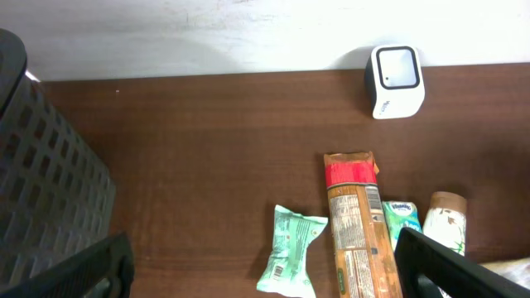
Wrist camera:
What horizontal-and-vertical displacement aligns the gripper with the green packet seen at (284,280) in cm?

Adjust 2.6 centimeters right and 26.5 centimeters down.

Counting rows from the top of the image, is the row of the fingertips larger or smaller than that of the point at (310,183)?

The row number is larger for the fingertips.

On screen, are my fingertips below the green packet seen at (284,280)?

No.

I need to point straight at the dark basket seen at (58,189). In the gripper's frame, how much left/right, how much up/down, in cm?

Move 25.7 centimeters left and 11.7 centimeters down.

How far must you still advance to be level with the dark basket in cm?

20.2 centimeters in the pointing direction.

